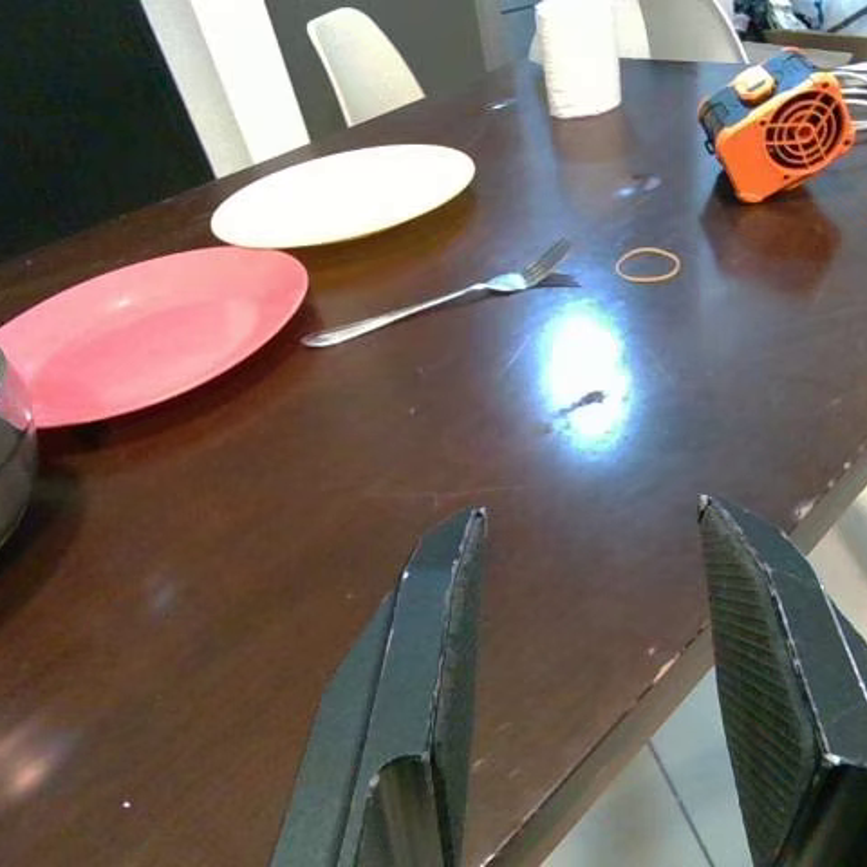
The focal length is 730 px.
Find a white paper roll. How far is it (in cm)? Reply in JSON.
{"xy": [573, 27], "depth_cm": 67.1}
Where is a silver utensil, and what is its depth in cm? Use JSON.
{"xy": [513, 280], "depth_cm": 46.2}
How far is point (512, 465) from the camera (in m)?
0.323
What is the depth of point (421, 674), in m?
0.074
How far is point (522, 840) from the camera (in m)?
0.204
